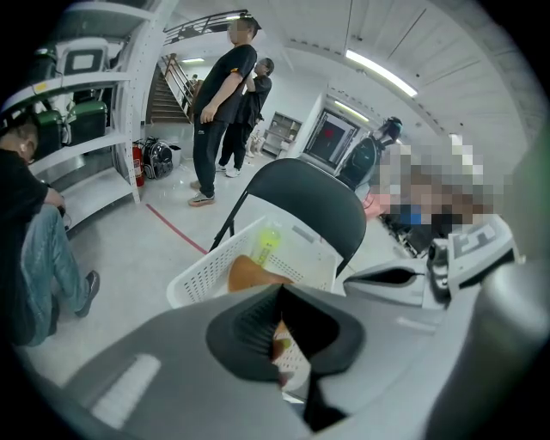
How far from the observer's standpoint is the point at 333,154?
5544 millimetres

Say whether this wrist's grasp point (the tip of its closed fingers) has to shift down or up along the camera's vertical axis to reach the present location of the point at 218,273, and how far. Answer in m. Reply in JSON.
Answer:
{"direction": "down", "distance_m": 0.081}

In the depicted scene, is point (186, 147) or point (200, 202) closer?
point (200, 202)

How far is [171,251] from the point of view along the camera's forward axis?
72.4cm

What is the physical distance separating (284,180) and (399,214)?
4.158 metres

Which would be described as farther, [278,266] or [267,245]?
[278,266]

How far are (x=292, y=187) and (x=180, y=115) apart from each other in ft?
14.418

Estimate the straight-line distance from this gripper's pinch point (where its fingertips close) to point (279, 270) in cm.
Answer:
35.3

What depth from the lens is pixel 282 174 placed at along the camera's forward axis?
389 millimetres

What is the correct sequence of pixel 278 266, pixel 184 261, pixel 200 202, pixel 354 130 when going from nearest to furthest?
pixel 278 266, pixel 184 261, pixel 200 202, pixel 354 130

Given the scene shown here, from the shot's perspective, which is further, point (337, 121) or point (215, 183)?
point (337, 121)

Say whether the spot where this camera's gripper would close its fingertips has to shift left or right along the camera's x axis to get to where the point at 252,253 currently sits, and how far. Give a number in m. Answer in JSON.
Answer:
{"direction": "left", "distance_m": 0.097}

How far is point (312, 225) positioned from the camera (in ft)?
1.300

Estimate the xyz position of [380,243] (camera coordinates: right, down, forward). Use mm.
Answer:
(2051, 490, 2227)

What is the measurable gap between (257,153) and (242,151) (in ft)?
5.794

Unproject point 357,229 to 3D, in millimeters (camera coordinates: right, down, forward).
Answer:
(242, 32, 369)

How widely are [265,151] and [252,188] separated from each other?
3.857 metres

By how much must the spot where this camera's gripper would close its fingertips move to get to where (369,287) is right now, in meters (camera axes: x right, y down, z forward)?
(0.104, 0.030, 0.020)

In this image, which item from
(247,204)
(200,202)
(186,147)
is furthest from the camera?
(186,147)

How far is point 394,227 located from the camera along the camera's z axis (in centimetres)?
302.9

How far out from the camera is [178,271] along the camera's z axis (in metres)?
0.661

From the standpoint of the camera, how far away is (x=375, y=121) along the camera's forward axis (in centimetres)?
304.9

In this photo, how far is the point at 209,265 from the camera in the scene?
233 millimetres

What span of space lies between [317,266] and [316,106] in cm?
455.8

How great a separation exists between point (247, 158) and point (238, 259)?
2.865 m

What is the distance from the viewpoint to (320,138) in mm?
5394

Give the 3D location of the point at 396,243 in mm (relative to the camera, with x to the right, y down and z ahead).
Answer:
(3124, 643, 2730)
